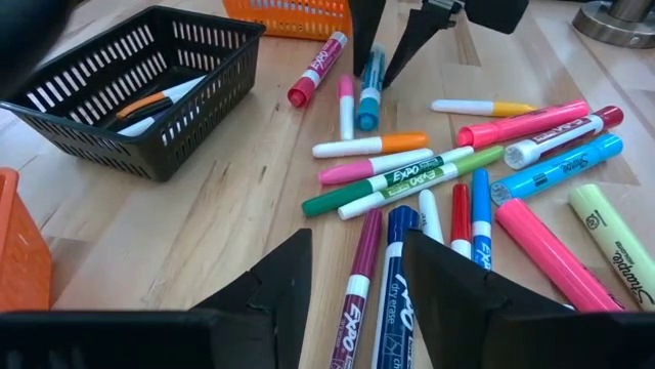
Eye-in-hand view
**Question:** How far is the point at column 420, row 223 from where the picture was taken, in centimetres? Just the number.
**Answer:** 20.2

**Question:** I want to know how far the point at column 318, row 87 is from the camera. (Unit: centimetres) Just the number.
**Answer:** 30.5

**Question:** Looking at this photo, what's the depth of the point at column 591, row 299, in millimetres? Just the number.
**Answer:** 165

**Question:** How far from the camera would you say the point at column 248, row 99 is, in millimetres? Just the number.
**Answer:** 291

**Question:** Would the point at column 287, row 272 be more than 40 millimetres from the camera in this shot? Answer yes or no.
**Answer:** yes

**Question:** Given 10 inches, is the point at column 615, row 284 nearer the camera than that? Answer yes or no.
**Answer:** yes

